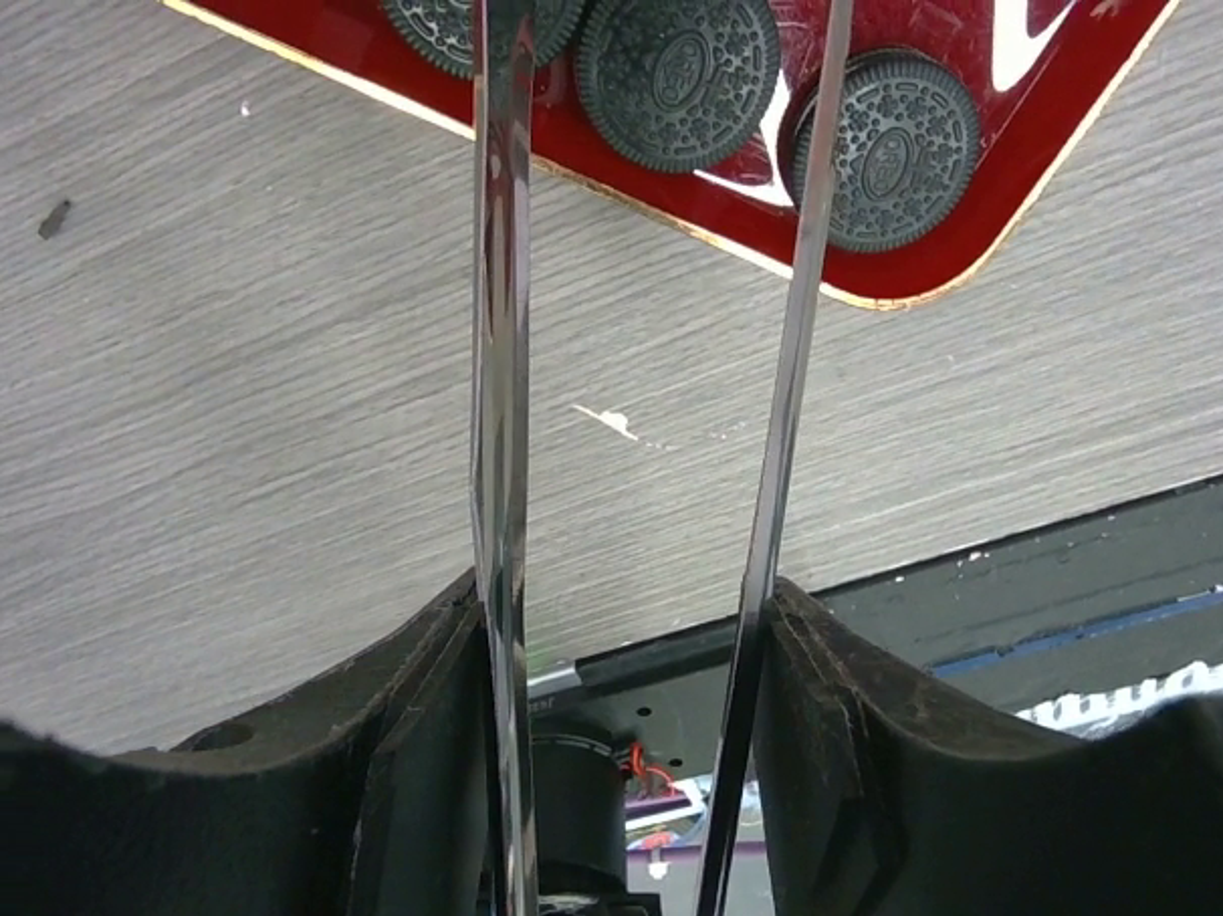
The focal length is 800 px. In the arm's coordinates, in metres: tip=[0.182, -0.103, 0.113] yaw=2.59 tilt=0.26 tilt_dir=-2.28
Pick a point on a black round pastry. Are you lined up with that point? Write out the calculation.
Black round pastry: pixel (679, 75)
Where the gripper would land: (617, 345)
Offset right in the picture ≈ 0.014 m
Offset up in the picture ≈ 0.074 m
Picture right, in the arm's axes = (cos(yaw), sin(yaw)) = (cos(2.59), sin(2.59)) = (-0.852, 0.524)
Picture up, in the arm's axes = (-sin(yaw), cos(yaw)) = (-0.524, -0.852)
Move = offset right × picture right + offset up × picture up = 0.014 × (-0.852, 0.524) + 0.074 × (-0.524, -0.852) = (-0.051, -0.056) m
New position = tip + move = (0.182, -0.103) + (-0.051, -0.056) = (0.131, -0.159) m
Length of the move = √((-0.051)² + (-0.056)²) = 0.076 m
Lined up (within 0.02 m)? 0.076 ≥ 0.02, so no
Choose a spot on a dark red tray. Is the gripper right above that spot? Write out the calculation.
Dark red tray: pixel (1042, 61)
Where the gripper would land: (617, 345)
Offset right in the picture ≈ 0.102 m
Offset up in the picture ≈ 0.076 m
Picture right, in the arm's axes = (cos(yaw), sin(yaw)) = (cos(2.59), sin(2.59)) = (-0.852, 0.524)
Picture up, in the arm's axes = (-sin(yaw), cos(yaw)) = (-0.524, -0.852)
Move = offset right × picture right + offset up × picture up = 0.102 × (-0.852, 0.524) + 0.076 × (-0.524, -0.852) = (-0.127, -0.011) m
New position = tip + move = (0.182, -0.103) + (-0.127, -0.011) = (0.055, -0.114) m
Length of the move = √((-0.127)² + (-0.011)²) = 0.127 m
Lined up (within 0.02 m)? 0.127 ≥ 0.02, so no
